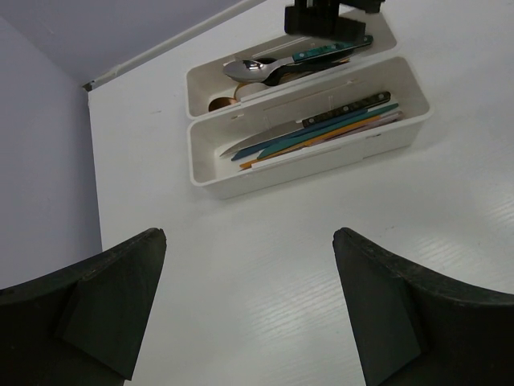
### How far to the left or right of where the gripper is pointing is the knives at 321,129?
88 mm right

### Along the approach vector, what's the offset from the TCP to the knives at 321,129?
245 mm

